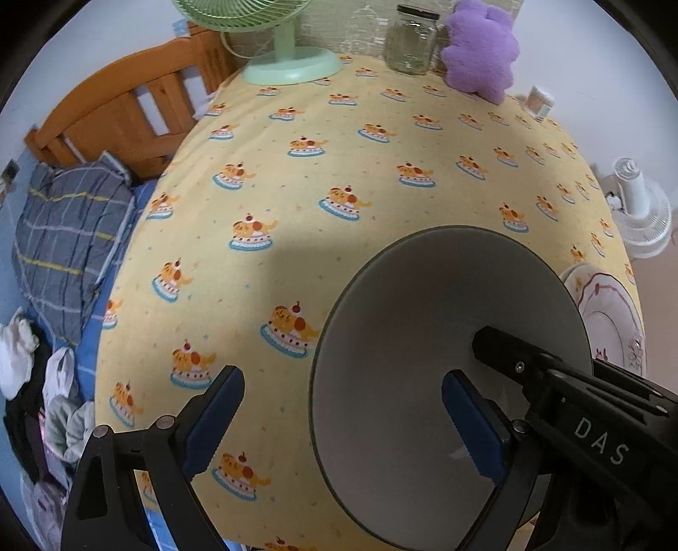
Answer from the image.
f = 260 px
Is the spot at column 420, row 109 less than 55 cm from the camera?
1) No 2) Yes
2)
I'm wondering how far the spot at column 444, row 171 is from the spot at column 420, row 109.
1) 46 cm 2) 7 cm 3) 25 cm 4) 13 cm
4)
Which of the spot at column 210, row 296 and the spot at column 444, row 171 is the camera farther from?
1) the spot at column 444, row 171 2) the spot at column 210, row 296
1)
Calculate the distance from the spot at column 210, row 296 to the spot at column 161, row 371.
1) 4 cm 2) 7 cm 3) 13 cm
2)
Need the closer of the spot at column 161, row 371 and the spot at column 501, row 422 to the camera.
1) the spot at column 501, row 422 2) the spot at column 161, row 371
1)
